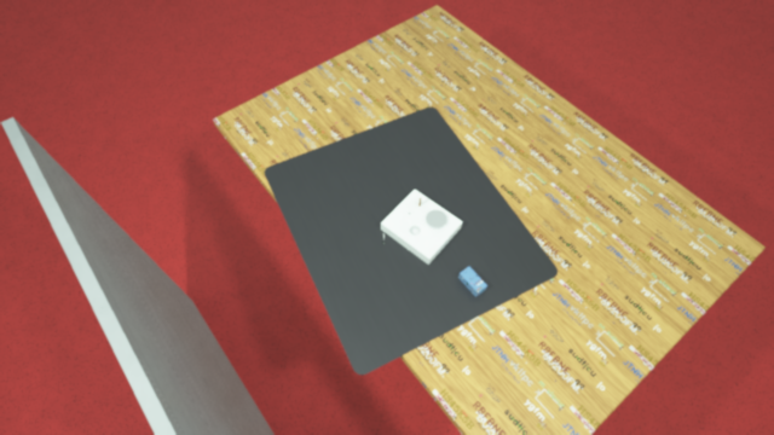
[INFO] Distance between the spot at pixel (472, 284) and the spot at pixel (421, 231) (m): 0.144 metres
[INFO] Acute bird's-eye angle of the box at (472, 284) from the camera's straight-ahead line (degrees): 38°
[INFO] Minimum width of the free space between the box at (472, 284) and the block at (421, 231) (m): 0.061 metres
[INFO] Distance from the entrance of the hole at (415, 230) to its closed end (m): 0.014 metres
